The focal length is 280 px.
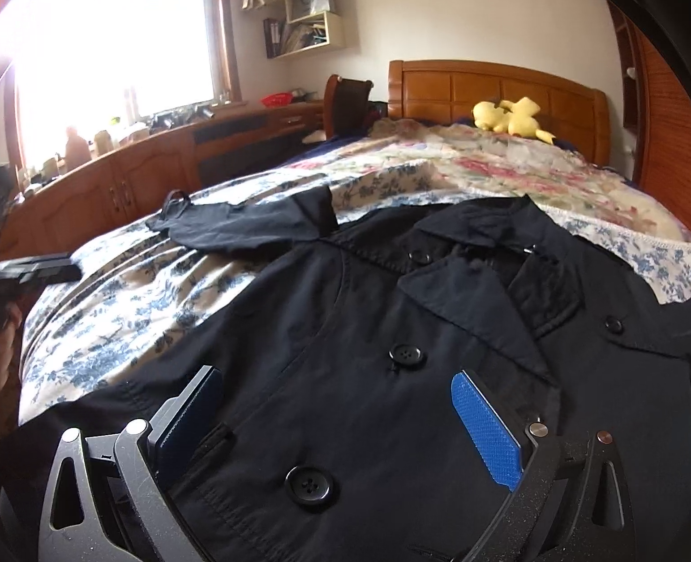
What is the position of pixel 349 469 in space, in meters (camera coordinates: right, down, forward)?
(0.003, 0.094, 0.115)

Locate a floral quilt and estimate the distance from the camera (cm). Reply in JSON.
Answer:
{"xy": [478, 167], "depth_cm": 72.4}

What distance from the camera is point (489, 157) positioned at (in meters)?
0.906

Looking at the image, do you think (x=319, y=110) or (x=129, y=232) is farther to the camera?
(x=319, y=110)

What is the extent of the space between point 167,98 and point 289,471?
1885 millimetres

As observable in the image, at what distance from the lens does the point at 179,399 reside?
78 mm

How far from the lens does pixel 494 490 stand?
9.2cm

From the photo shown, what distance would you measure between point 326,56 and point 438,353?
224.8 cm

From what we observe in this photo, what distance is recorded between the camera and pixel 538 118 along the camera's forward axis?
1065mm

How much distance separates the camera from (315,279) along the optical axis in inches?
9.51

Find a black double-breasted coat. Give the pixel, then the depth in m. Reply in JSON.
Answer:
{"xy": [366, 333], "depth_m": 0.199}

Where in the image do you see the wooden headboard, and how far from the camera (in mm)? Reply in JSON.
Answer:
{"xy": [501, 91], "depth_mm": 1138}

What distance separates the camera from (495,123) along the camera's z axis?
1.114m

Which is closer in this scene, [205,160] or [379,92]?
[205,160]

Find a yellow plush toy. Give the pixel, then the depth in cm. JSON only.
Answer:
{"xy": [510, 116], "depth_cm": 108.7}

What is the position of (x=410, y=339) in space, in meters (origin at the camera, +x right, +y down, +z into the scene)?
(0.048, 0.042, 0.194)

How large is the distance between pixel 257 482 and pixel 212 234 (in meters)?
0.337

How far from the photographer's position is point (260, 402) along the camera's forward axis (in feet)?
0.490

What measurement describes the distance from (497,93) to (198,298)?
1776mm

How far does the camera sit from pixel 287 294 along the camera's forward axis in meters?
0.229

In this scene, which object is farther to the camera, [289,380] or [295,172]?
[295,172]
